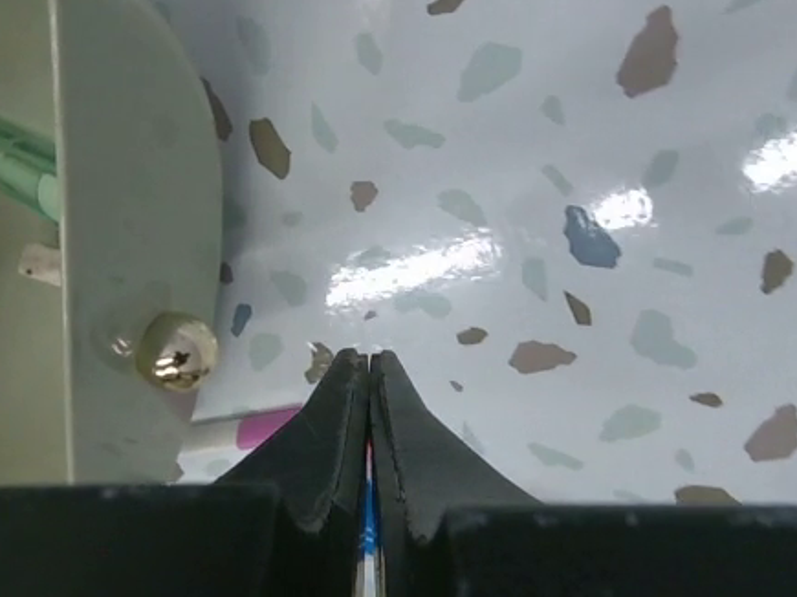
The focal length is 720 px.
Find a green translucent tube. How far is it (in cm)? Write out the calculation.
Location: (13, 158)
Opposite edges: (0, 188), (32, 133)
Size in the image = sqrt((32 - 0)**2 + (188 - 133)**2) = 64 px
Real size ~ 2.1 cm
Distance = focal length * real size / size in the image = 720 * 2.1 / 64 = 23.6 cm
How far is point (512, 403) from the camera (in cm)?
24.3
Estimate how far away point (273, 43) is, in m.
0.216
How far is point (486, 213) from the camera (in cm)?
21.6
